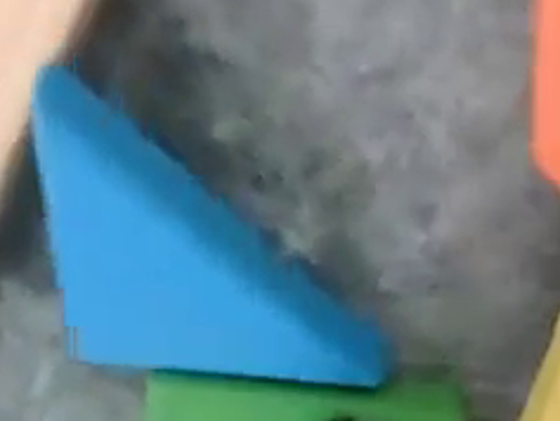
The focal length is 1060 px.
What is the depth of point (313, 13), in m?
0.110
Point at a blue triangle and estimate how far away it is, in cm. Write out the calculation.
Pixel: (173, 287)
Opposite edges: (98, 363), (228, 207)
Size in pixels = √((228 - 98)² + (363 - 207)²) = 203 px
Real size ≈ 2.2 cm
Distance = focal length · real size / size in pixels = 1060 · 2.2 / 203 = 11.5 cm
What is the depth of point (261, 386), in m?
0.114
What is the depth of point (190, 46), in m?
0.111
